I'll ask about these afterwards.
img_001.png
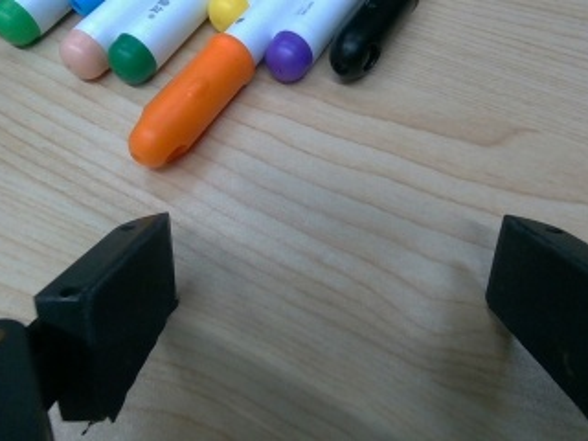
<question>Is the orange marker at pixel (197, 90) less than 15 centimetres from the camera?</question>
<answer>Yes</answer>
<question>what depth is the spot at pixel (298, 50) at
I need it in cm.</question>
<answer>13 centimetres</answer>
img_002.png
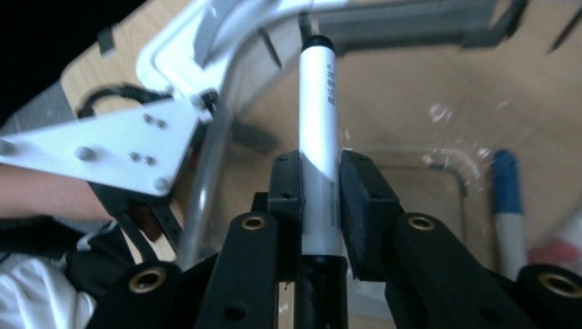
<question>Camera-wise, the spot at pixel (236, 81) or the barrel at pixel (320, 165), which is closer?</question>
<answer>The barrel at pixel (320, 165)</answer>
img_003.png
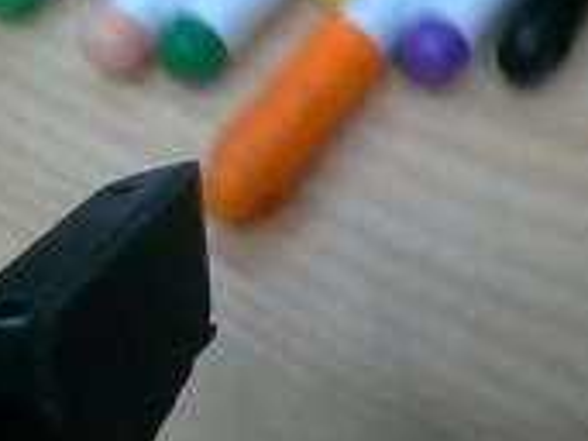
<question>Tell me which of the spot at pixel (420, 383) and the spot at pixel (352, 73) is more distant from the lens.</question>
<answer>The spot at pixel (352, 73)</answer>
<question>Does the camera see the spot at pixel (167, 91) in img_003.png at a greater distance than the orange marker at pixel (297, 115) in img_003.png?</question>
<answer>Yes</answer>
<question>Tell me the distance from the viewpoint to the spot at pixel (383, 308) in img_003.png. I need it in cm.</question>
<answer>14 centimetres</answer>
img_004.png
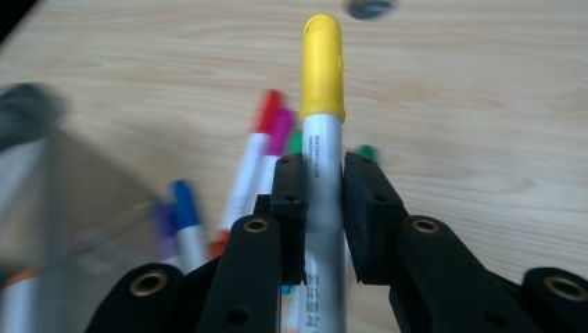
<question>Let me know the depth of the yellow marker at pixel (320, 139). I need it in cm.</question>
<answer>10 centimetres</answer>
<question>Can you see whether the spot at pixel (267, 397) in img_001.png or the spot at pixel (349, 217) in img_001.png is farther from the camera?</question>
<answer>The spot at pixel (349, 217) in img_001.png</answer>
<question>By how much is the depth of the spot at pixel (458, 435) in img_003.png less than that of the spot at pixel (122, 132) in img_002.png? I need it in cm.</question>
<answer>3 centimetres</answer>
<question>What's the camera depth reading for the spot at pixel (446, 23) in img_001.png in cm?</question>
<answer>15 centimetres</answer>
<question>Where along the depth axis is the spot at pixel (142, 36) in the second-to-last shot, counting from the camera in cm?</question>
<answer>16 centimetres</answer>
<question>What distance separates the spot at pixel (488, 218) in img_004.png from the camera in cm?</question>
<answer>19 centimetres</answer>
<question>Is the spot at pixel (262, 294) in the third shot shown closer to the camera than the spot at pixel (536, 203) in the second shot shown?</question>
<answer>Yes</answer>
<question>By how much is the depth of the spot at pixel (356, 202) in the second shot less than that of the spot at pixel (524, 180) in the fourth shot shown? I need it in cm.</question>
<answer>11 centimetres</answer>
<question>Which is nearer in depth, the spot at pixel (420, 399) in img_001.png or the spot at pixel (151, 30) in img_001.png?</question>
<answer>The spot at pixel (420, 399) in img_001.png</answer>
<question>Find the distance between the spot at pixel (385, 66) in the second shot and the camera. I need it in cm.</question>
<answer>27 centimetres</answer>
